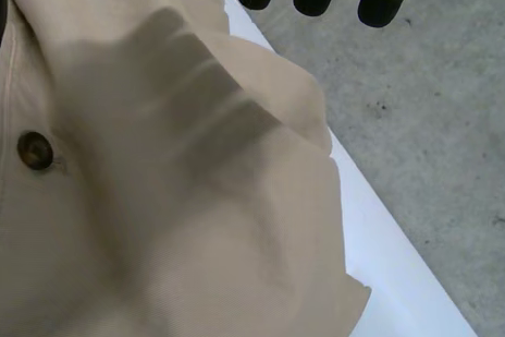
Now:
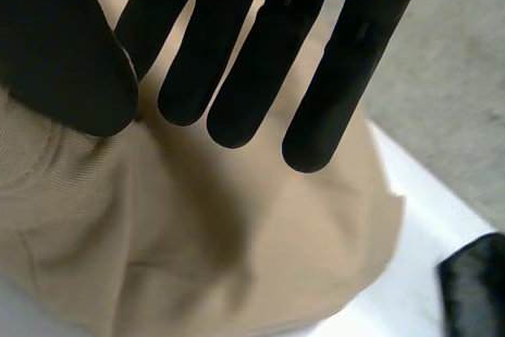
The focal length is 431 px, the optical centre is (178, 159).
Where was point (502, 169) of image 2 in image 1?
[497, 275]
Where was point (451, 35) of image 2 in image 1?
[474, 125]
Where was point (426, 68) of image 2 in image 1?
[441, 152]
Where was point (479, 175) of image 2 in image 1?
[472, 274]
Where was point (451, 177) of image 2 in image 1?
[442, 268]
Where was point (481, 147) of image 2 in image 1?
[480, 247]
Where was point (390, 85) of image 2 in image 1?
[401, 160]
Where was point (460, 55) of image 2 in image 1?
[480, 147]
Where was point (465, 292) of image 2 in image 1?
out of view
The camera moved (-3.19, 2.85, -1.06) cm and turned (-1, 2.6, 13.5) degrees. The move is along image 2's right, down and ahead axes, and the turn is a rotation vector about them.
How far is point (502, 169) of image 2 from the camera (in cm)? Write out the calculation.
Match in image 1: (497, 275)
Lens distortion: too large to triangulate
Depth ≈ 57.8 cm
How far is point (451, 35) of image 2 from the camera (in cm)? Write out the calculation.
Match in image 1: (474, 125)
Lens distortion: too large to triangulate
Depth ≈ 56.8 cm
